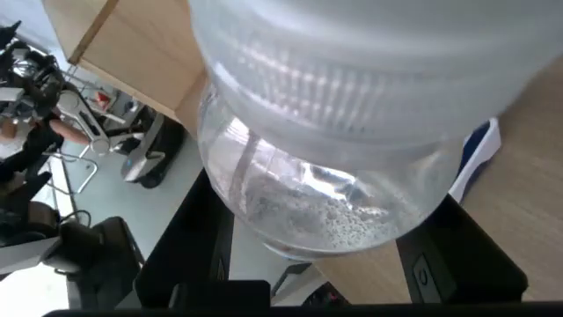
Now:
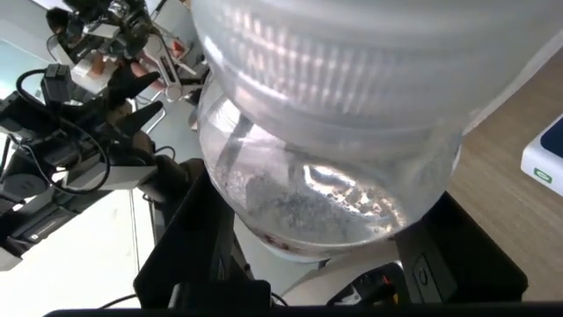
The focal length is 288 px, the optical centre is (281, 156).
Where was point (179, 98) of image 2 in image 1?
[109, 150]
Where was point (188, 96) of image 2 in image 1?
[118, 147]
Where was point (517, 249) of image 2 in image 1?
[387, 251]
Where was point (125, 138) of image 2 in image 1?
[12, 216]
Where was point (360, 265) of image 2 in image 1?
[305, 288]
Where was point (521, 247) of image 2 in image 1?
[389, 249]
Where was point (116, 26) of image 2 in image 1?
[20, 88]
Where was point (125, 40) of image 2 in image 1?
[33, 101]
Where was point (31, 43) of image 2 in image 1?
out of view
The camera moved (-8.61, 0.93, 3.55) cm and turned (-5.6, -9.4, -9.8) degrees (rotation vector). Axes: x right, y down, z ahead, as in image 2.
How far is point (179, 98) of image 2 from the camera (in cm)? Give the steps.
In image 1: (109, 150)
Lens distortion: small
Corrected for the turn = (109, 150) rotated by (5.6, 9.4, 9.8) degrees = (172, 100)
Parallax in x = 172 - 179 = -7 px, too small to triangulate
Depth: about 197.8 cm
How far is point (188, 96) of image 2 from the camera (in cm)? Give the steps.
In image 1: (118, 147)
Lens distortion: small
Corrected for the turn = (118, 147) rotated by (5.6, 9.4, 9.8) degrees = (180, 98)
Parallax in x = 180 - 188 = -8 px, too small to triangulate
Depth: about 214.6 cm
